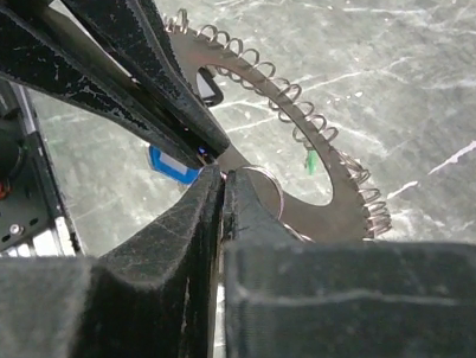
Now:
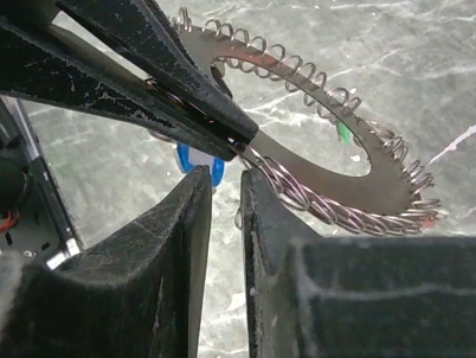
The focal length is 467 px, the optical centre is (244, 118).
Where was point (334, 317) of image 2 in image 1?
on the gripper
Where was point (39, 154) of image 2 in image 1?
[36, 129]
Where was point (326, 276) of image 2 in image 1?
on the gripper
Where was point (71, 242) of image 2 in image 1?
[60, 220]
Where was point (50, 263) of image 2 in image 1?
[36, 239]
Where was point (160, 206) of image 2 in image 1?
on the gripper
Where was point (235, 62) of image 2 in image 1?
moved
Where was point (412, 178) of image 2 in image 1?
moved
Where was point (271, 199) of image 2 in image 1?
on the gripper
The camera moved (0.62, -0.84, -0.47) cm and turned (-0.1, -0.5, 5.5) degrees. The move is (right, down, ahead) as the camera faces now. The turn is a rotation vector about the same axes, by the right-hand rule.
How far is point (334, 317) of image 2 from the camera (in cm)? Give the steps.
Same point in image 1: it moves with the camera, so can't triangulate
Depth by eye ≈ 3.3 cm
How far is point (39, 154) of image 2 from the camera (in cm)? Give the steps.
Same point in image 1: (36, 129)
Lens distortion: small
Corrected for the turn = (36, 129) rotated by (0.1, 0.5, -5.5) degrees = (43, 148)
Disparity in y = 148 − 154 = -6 px, too small to triangulate
Depth by eye ≈ 55.2 cm
